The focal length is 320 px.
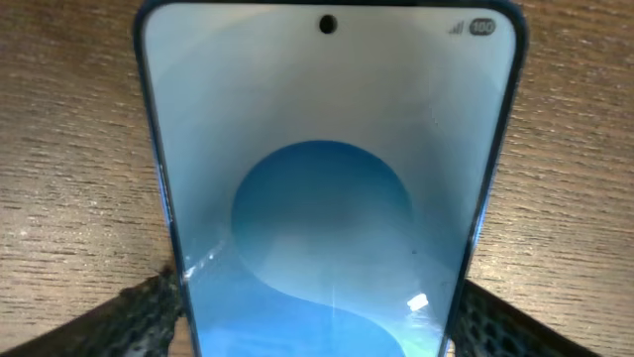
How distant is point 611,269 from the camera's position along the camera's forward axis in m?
0.094

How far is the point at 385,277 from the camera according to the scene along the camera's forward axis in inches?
3.36

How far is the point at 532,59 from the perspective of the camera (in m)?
0.071

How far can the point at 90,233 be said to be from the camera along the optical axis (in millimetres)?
90

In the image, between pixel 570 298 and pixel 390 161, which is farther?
pixel 570 298

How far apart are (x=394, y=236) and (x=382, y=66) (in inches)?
1.61

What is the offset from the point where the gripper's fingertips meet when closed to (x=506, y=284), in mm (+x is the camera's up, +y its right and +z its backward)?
(2, 58, -1)

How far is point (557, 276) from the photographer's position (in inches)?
3.73

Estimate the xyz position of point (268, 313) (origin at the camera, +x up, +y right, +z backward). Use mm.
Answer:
(-38, -14, -90)

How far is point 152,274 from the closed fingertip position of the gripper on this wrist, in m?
0.049

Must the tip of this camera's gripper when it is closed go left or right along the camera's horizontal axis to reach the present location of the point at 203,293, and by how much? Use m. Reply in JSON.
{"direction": "left", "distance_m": 0.031}

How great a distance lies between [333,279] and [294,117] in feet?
0.143

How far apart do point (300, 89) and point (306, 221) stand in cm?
3.2

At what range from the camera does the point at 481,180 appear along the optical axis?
0.256 ft

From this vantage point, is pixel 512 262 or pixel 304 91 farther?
pixel 512 262

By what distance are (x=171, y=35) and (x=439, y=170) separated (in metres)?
0.065

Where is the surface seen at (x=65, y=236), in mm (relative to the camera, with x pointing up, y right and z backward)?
(-16, -72, -91)

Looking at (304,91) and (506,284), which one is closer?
(304,91)

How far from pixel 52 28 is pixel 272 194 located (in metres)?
0.060

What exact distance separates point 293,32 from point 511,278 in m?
0.091

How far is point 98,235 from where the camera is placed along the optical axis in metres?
0.091

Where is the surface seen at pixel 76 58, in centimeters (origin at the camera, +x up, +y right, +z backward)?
(2.7, -5.4, -7.2)

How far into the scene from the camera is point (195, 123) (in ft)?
0.236

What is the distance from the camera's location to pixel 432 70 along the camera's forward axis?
2.64 inches
